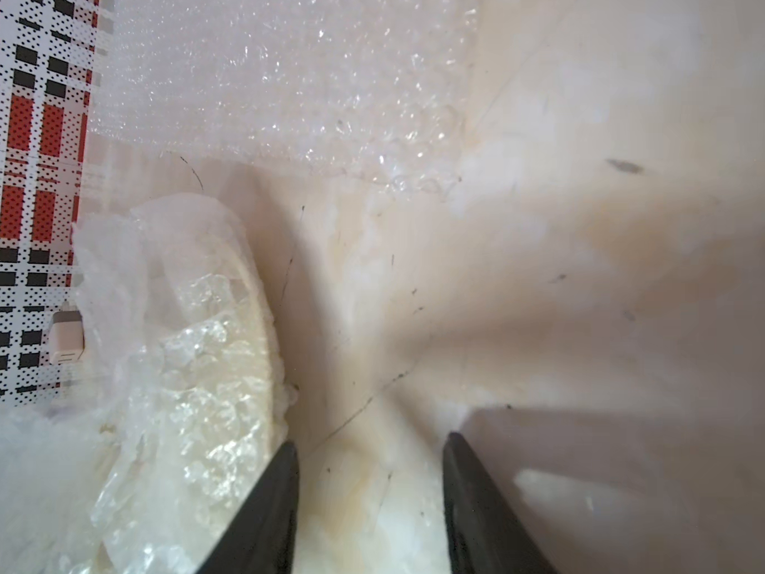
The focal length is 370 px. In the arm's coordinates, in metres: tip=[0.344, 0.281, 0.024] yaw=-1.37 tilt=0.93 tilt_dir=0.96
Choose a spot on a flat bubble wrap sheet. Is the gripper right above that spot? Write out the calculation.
Flat bubble wrap sheet: at (289, 42)
Spot straight below the gripper: (405, 452)
Offset right in the picture ≈ -0.054 m
Offset up in the picture ≈ 0.145 m
Picture right, in the arm's axes = (cos(yaw), sin(yaw)) = (cos(-1.37), sin(-1.37)) = (0.199, -0.980)
Picture up, in the arm's axes = (-sin(yaw), cos(yaw)) = (0.980, 0.199)
Move = offset right * picture right + offset up * picture up = -0.054 * (0.199, -0.980) + 0.145 * (0.980, 0.199) = (0.131, 0.082) m
New position = tip + move = (0.344, 0.281) + (0.131, 0.082) = (0.475, 0.363) m
Length of the move = sqrt(0.131^2 + 0.082^2) = 0.155 m
Lined up (within 0.02 m)? 0.155 >= 0.02, so no
